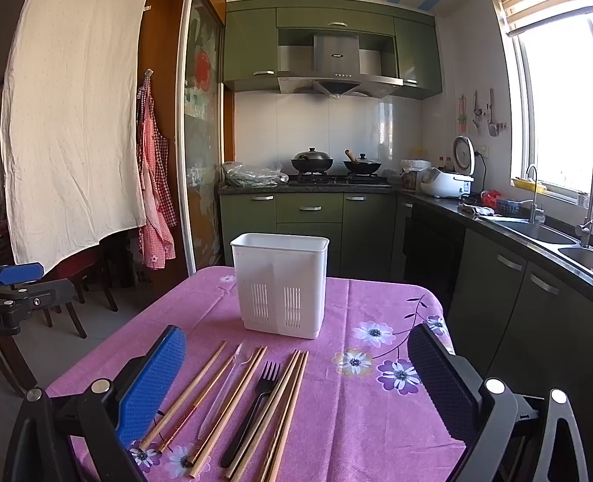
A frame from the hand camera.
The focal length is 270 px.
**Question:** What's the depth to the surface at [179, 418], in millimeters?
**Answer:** Approximately 262 mm.

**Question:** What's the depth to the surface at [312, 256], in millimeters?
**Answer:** Approximately 377 mm.

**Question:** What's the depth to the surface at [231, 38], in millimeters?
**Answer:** Approximately 1654 mm.

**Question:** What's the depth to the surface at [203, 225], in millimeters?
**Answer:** Approximately 1634 mm.

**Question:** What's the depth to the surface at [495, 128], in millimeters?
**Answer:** Approximately 1315 mm.

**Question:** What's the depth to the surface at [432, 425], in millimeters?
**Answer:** Approximately 243 mm.

